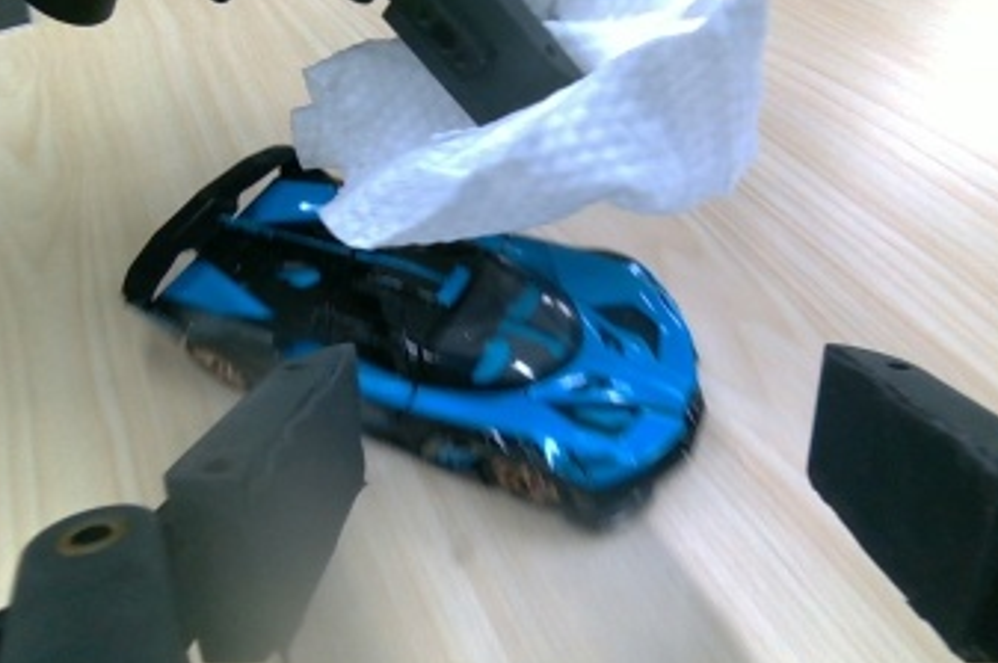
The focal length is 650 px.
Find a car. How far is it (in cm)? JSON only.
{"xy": [516, 332], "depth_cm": 15.9}
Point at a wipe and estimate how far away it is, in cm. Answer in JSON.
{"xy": [635, 143], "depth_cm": 12.2}
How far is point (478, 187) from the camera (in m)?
0.12
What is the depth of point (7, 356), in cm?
19.7
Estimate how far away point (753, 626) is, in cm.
13.7
